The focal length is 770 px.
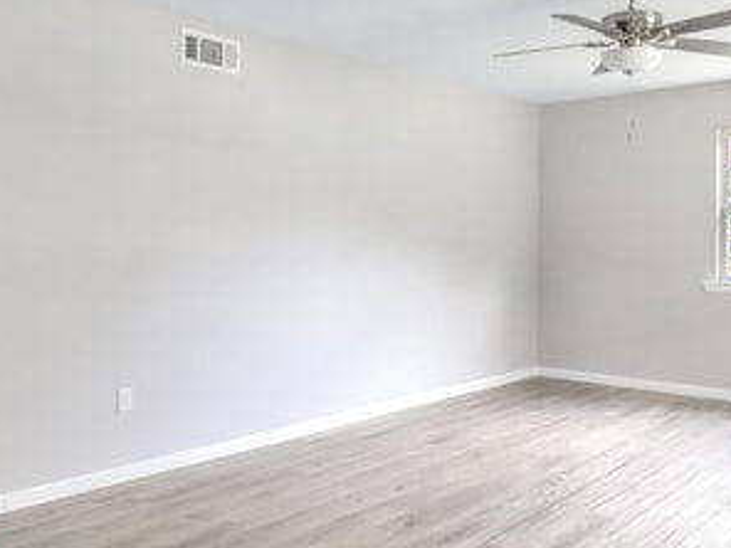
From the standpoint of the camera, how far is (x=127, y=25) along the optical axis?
3886 millimetres

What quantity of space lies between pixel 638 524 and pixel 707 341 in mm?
3115

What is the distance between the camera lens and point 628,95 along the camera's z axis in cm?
654

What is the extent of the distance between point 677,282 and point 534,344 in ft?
4.58

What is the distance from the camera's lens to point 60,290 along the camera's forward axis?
146 inches

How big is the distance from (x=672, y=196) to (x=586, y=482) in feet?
10.1

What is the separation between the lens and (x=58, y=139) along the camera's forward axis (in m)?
3.64

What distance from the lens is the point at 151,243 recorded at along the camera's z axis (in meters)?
4.09

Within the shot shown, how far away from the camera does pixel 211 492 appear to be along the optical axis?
12.8ft

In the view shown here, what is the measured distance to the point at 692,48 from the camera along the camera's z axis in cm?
377

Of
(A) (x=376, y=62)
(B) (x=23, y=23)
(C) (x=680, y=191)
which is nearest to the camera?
(B) (x=23, y=23)

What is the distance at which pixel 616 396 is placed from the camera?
6356 millimetres

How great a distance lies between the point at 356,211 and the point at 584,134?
103 inches

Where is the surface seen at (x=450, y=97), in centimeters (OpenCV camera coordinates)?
(67, -141, 609)

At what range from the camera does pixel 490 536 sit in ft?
11.3

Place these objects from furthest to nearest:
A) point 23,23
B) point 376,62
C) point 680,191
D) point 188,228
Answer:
point 680,191
point 376,62
point 188,228
point 23,23

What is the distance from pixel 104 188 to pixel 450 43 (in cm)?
235

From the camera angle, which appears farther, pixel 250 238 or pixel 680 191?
pixel 680 191

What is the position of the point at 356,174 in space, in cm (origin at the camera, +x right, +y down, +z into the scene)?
(-7, -70, 531)

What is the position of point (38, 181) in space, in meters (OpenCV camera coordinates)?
(-1.56, -0.44, 3.58)

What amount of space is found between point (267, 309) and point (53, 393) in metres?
1.42

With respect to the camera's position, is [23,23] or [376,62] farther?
[376,62]

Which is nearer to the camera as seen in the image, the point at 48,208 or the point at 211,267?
the point at 48,208
